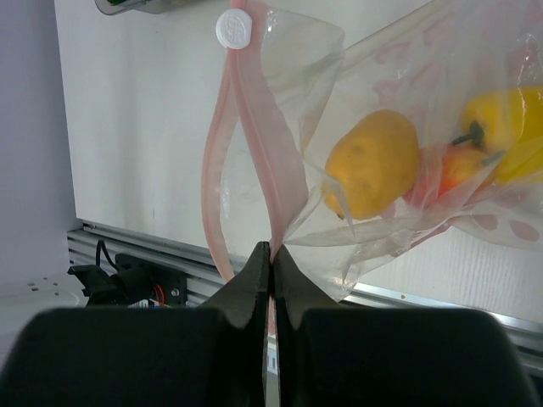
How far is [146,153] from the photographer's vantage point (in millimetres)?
578

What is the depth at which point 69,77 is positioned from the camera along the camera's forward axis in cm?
67.6

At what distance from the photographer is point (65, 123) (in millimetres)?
748

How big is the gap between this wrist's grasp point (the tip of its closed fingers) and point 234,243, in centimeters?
34.8

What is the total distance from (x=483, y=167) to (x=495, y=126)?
34 millimetres

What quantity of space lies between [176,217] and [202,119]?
0.569 feet

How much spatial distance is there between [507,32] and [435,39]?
5.4 centimetres

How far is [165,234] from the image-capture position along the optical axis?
0.58 m

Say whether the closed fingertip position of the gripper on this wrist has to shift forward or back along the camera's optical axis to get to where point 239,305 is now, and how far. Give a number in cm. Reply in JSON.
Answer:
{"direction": "back", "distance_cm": 7.0}

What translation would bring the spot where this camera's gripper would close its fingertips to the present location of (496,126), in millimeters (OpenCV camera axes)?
(183, -85, 119)

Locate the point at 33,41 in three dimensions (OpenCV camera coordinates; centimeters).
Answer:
(-49.9, -34.4, 68.0)

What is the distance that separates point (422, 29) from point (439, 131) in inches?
3.87

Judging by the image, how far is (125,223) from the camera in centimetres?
64.6

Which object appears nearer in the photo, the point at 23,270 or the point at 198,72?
the point at 198,72

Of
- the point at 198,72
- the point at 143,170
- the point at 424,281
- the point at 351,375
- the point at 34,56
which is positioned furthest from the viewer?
the point at 34,56

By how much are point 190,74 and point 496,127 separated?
406mm

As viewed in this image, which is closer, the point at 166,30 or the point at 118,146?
the point at 166,30

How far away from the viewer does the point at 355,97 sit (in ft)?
1.12

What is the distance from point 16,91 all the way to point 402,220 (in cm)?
77.4

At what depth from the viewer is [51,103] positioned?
720 millimetres

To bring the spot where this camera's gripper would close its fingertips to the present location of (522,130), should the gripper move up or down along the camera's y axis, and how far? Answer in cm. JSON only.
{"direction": "up", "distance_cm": 8.0}

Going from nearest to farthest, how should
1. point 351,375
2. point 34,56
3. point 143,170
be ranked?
point 351,375 → point 143,170 → point 34,56

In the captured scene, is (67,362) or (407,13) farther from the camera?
(407,13)

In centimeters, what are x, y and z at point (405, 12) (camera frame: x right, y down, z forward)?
(13.0, -19.4, 32.6)

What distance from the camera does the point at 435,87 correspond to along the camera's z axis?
0.30 meters

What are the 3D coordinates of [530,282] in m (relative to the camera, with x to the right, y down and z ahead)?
(0.238, 0.071, 0.306)

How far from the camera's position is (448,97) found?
11.54 inches
